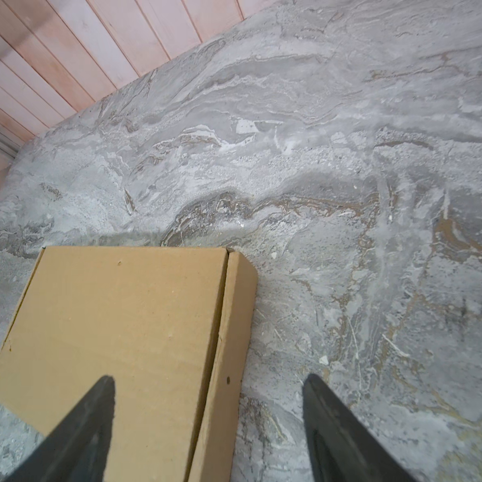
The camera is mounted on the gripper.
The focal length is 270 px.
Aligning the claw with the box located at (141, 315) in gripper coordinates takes 5.2 centimetres to the left and 6.9 centimetres down.
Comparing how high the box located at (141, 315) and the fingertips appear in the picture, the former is higher.
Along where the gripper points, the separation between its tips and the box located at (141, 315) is 11.1 centimetres.
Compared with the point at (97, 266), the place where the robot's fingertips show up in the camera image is lower.
